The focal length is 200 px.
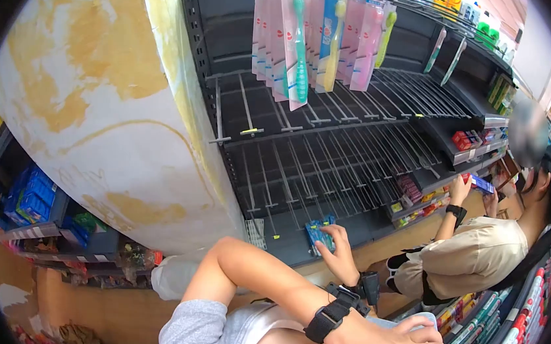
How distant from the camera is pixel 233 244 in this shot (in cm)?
27.9

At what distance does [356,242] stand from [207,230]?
1.27 m

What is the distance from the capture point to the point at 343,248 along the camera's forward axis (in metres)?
0.38

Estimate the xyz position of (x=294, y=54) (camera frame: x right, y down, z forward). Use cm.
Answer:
(2.6, -16.5, 24.8)

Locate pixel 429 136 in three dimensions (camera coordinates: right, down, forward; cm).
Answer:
(71.8, -17.2, 73.3)

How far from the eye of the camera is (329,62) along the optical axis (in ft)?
0.96

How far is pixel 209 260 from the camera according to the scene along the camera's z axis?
259 mm

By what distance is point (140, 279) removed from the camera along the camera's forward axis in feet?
3.39

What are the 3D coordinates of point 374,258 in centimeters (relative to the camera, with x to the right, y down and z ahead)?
(78.1, 67.9, 135.0)

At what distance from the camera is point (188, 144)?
38.7cm

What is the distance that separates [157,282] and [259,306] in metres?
0.78

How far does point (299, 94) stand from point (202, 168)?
11.52 inches

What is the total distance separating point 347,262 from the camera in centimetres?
36.5

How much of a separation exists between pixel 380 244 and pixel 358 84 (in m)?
1.43

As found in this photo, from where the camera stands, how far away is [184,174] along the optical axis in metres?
0.45

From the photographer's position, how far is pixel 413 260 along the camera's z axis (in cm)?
60.6
